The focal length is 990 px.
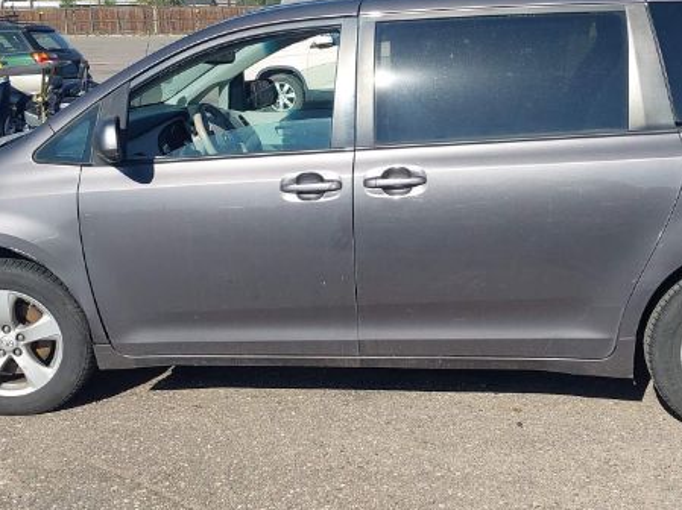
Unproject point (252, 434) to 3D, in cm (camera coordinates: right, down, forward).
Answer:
(-39, 80, 443)

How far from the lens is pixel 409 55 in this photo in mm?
4257

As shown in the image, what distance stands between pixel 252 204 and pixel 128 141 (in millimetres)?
738

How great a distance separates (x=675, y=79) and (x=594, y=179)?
564mm

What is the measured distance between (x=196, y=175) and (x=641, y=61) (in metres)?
1.97

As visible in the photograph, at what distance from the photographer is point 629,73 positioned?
162 inches

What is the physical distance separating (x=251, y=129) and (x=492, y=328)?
1.41m

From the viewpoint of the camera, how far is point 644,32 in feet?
13.6

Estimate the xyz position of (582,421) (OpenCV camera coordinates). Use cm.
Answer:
(109, 75, 445)

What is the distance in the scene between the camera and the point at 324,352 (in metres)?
4.43

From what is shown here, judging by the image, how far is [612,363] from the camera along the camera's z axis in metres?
4.25

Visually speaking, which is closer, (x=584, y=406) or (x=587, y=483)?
(x=587, y=483)

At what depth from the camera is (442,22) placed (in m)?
4.25

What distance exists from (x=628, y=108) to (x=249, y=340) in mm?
1925

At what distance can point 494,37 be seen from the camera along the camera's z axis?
4.21m

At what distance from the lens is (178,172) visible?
4.37 m

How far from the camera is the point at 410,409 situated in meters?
4.64

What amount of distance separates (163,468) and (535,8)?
2.50m

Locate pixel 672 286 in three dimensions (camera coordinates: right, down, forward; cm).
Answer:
(141, 13, 418)
